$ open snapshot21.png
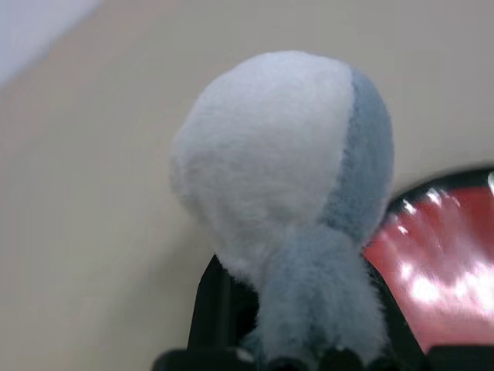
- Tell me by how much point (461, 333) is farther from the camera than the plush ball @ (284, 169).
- 5.7 centimeters.
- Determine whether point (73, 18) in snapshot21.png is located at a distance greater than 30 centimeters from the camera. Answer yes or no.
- Yes
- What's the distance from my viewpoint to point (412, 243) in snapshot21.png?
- About 15.4 centimeters from the camera.
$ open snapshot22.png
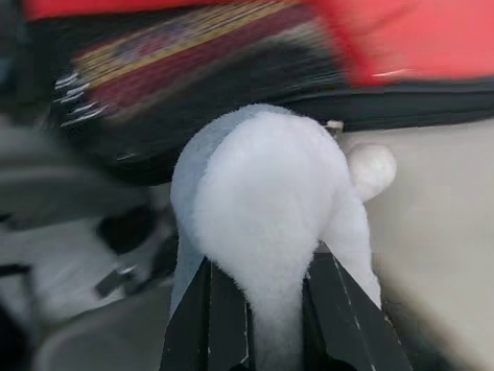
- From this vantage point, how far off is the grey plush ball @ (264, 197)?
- Depth: 7.2 centimeters.
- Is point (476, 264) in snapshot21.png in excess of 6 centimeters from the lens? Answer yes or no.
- Yes
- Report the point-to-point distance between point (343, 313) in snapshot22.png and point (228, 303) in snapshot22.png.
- Somewhere around 1.9 centimeters.
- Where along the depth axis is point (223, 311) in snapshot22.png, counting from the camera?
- 6.6 centimeters, roughly.
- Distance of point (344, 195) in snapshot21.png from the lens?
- It's 7.7 centimeters away.
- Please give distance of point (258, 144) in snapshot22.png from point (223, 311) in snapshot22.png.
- About 3.0 centimeters.
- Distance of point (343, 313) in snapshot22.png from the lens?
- 6.8 centimeters from the camera.
